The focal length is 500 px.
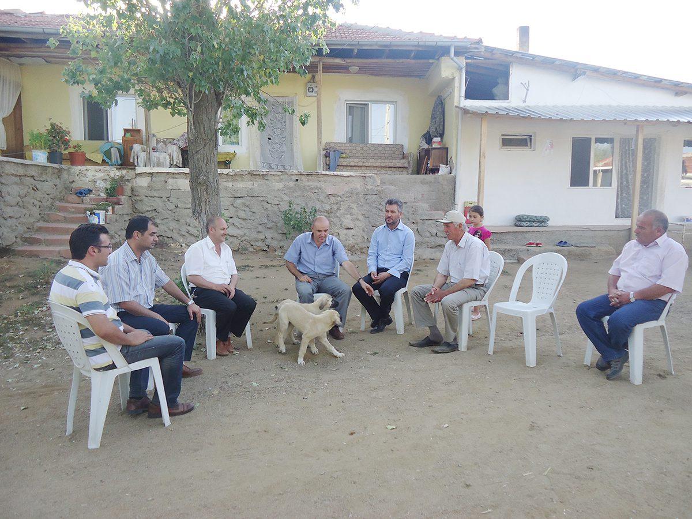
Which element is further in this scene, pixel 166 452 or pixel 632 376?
pixel 632 376

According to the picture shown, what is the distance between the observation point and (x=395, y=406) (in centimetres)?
369

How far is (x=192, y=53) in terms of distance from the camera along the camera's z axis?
15.7 ft

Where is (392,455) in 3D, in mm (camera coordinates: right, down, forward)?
(276, 1163, 2982)

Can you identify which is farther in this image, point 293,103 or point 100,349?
point 293,103

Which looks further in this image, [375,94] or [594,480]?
[375,94]

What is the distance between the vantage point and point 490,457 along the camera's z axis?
2.94 m

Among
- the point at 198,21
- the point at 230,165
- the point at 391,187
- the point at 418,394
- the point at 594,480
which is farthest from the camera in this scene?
the point at 230,165

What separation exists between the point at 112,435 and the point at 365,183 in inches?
299

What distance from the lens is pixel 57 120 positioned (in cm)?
1155

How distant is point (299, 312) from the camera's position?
183 inches

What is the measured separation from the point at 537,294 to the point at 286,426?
2977mm

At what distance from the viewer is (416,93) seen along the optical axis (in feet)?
40.9

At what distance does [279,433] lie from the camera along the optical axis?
3285 mm

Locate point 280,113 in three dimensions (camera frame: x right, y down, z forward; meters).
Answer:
(-1.58, -3.52, 12.08)

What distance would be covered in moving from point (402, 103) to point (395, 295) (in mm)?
8144

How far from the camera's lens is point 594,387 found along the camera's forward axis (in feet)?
13.0

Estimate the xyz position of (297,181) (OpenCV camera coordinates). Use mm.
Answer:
(-960, -1547, 10008)

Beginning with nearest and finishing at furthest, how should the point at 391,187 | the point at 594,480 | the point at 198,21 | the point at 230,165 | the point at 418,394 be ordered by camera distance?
the point at 594,480, the point at 418,394, the point at 198,21, the point at 391,187, the point at 230,165

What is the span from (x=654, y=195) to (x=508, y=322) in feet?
29.2

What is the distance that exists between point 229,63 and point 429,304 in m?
3.23

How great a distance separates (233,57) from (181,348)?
10.0 feet

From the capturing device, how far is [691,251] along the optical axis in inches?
436
